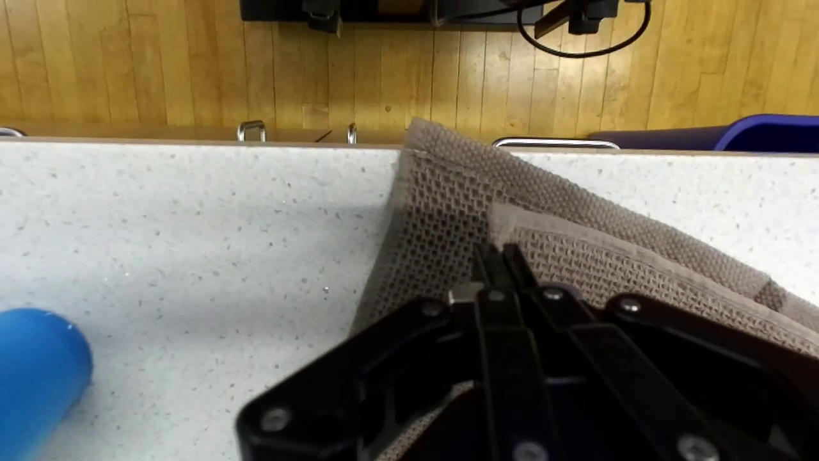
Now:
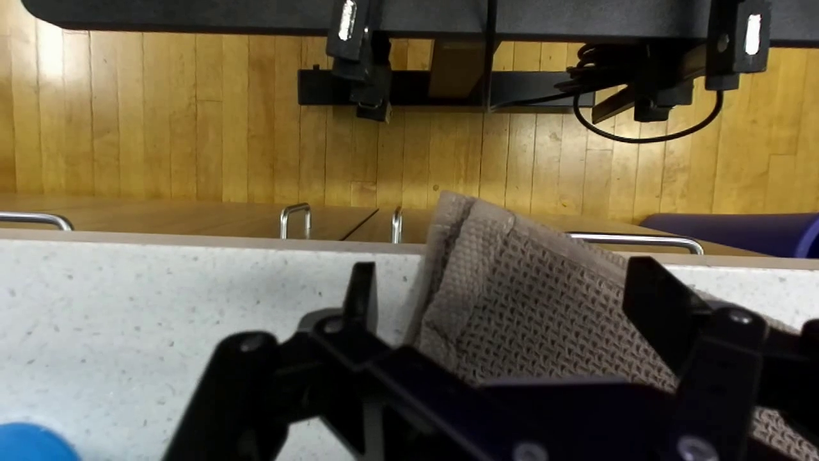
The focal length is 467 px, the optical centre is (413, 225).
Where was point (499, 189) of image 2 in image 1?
[450, 110]
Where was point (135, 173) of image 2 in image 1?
[67, 96]
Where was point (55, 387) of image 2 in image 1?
[52, 275]
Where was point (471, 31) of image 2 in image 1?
out of view
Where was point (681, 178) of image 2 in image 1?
[620, 97]
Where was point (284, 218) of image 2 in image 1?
[241, 133]
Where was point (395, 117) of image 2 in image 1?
[345, 34]
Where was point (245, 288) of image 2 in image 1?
[221, 181]
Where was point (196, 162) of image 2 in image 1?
[135, 83]
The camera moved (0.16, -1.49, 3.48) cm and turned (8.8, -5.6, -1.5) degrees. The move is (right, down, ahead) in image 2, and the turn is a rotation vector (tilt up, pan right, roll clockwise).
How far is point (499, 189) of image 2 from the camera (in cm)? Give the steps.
In image 1: (450, 110)
Lens distortion: small
Without the rotation = (450, 110) rotated by (-8.8, 5.6, 1.5) degrees = (497, 185)
Shift in y = 185 - 189 = -4 px, too small to triangulate
Depth ≈ 105.9 cm
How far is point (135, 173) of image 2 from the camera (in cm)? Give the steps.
In image 1: (67, 96)
Lens distortion: small
Without the rotation = (67, 96) rotated by (-8.8, 5.6, 1.5) degrees = (144, 169)
Shift in x = 144 - 135 = 9 px, too small to triangulate
Depth ≈ 107.6 cm
